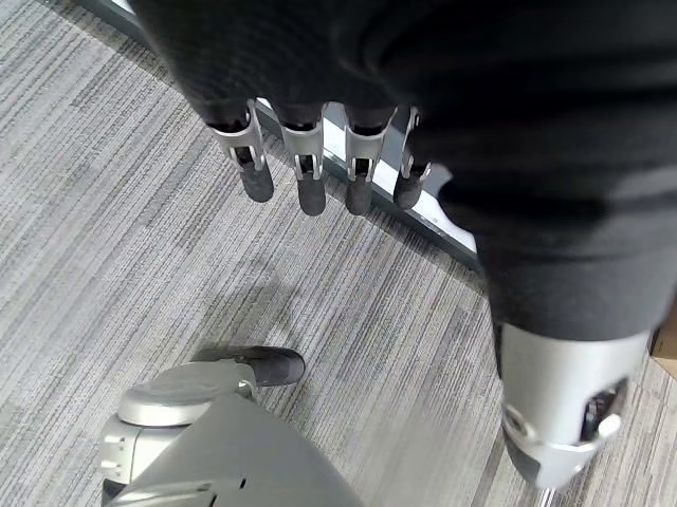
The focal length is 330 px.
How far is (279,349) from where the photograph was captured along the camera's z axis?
546mm

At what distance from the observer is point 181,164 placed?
0.528m

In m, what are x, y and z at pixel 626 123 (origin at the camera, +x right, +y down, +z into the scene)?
(0.039, -0.021, 0.046)

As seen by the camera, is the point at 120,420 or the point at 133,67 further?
the point at 133,67

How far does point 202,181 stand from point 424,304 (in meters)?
0.439

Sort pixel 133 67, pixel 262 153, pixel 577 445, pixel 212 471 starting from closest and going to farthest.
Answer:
pixel 577 445 → pixel 262 153 → pixel 212 471 → pixel 133 67

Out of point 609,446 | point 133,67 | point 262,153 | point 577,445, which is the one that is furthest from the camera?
point 609,446

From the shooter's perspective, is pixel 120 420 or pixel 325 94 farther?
pixel 120 420

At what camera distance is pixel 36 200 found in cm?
47.6

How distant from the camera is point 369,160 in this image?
6.26 inches

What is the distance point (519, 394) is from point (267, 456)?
6.40 inches

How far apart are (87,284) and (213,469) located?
44.6cm

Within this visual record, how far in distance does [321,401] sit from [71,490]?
375 mm

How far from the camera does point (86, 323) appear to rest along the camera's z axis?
19.15 inches

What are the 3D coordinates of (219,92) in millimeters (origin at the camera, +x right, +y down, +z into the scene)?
(-29, -41, 76)

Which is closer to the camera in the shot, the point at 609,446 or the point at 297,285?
the point at 297,285

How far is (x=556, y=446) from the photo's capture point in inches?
3.32

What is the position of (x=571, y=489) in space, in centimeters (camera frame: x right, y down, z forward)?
(43.0, 41.5, 63.1)

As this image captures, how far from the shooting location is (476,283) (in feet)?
2.117

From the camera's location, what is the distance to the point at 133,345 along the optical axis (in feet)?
1.640

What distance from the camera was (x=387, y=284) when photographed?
1.973 feet

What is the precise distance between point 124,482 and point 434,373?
19.45 inches

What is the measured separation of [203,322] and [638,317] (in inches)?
21.46
